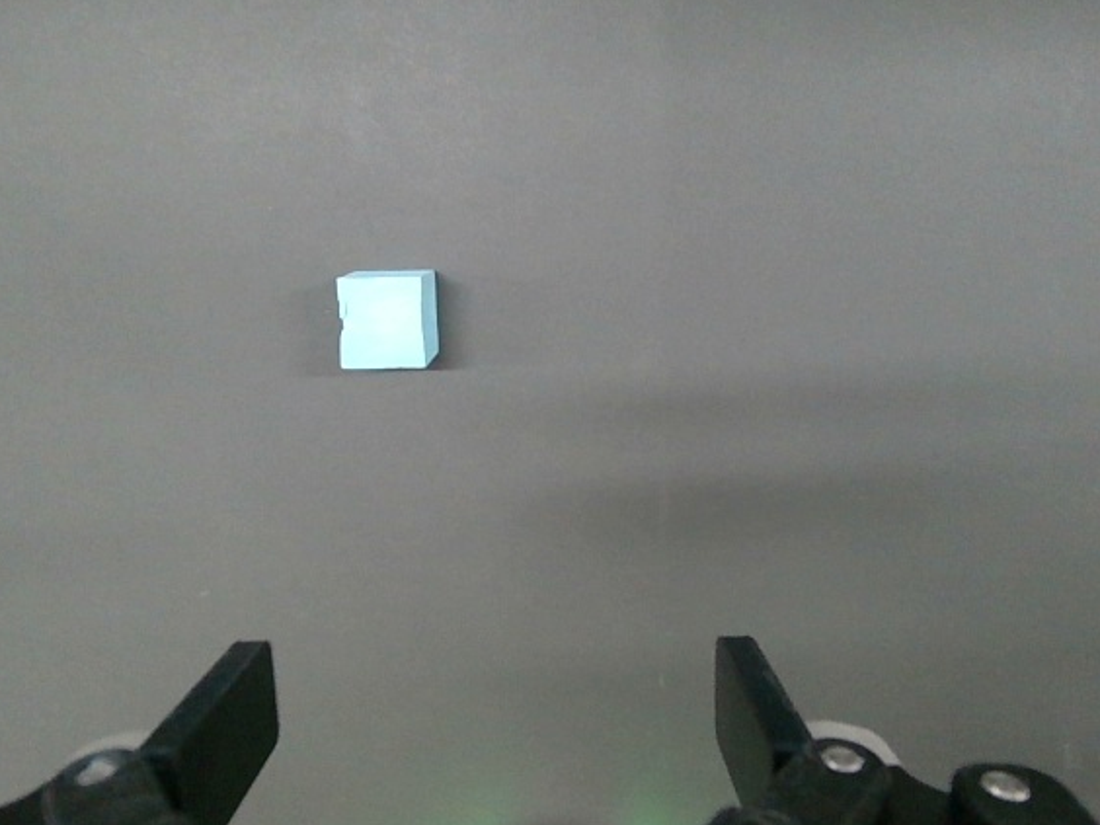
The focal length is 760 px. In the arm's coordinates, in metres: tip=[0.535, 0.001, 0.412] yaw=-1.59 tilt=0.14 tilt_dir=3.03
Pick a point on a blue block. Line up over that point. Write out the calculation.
Blue block: at (387, 305)
Where the gripper would land: (539, 361)
Offset right in the picture ≈ -0.098 m
Offset up in the picture ≈ 0.051 m
Picture right, in the arm's axes = (cos(yaw), sin(yaw)) = (cos(-1.59), sin(-1.59)) = (-0.019, -1.000)
Picture up, in the arm's axes = (-sin(yaw), cos(yaw)) = (1.000, -0.019)
Move = offset right * picture right + offset up * picture up = -0.098 * (-0.019, -1.000) + 0.051 * (1.000, -0.019) = (0.053, 0.097) m
Goal = tip + move = (0.535, 0.001) + (0.053, 0.097) = (0.588, 0.098) m
Length of the move = sqrt(0.053^2 + 0.097^2) = 0.111 m
Already lined up (within 0.02 m)? 0.111 >= 0.02, so no
